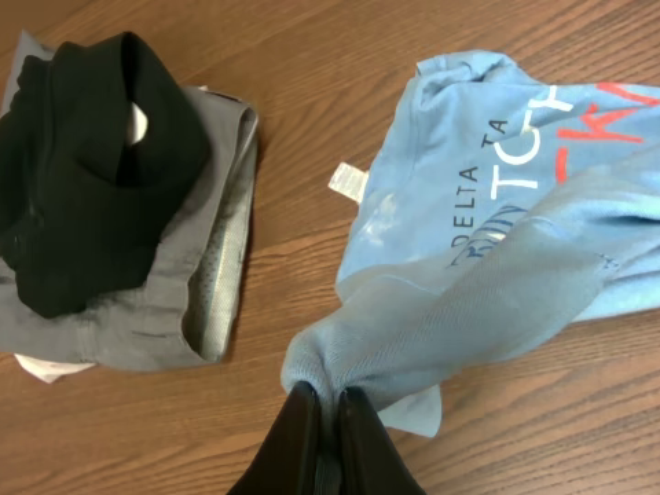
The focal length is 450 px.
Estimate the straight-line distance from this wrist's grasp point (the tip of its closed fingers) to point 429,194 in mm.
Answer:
280

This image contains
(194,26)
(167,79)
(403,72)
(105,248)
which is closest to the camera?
(105,248)

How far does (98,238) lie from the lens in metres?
0.330

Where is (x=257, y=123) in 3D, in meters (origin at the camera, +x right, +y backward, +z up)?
(-0.065, -0.403, 0.112)

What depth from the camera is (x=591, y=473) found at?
0.314m

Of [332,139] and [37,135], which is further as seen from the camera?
[332,139]

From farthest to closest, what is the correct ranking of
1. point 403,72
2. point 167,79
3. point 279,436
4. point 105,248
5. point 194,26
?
1. point 194,26
2. point 403,72
3. point 167,79
4. point 105,248
5. point 279,436

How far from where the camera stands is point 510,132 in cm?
34.0

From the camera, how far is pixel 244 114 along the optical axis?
15.17 inches

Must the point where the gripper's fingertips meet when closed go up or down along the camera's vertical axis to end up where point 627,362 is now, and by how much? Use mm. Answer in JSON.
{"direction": "down", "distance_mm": 48}

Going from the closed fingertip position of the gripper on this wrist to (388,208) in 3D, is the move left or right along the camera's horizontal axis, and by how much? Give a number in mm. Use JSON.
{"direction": "right", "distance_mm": 48}

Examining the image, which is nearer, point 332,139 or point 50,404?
point 332,139

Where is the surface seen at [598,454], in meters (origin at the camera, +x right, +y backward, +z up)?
(0.191, -0.315, -0.147)

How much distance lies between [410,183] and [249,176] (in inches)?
6.22

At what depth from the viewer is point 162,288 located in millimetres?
356

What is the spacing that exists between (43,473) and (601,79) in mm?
660

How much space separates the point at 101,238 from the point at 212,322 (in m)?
0.120

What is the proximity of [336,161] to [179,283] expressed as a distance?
17.5 cm

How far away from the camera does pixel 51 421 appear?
48.7 centimetres

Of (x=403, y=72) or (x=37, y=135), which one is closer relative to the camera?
(x=37, y=135)

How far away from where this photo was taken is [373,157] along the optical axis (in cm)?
40.0

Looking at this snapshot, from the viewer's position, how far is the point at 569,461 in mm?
320

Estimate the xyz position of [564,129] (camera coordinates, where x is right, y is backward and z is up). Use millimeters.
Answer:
(172, -327, 87)

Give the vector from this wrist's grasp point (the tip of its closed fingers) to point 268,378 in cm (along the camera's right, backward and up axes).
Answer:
(-5.5, -31.2, -8.6)

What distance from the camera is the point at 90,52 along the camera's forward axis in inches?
13.90

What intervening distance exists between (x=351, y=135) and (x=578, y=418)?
0.292 metres

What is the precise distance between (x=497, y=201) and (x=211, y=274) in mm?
245
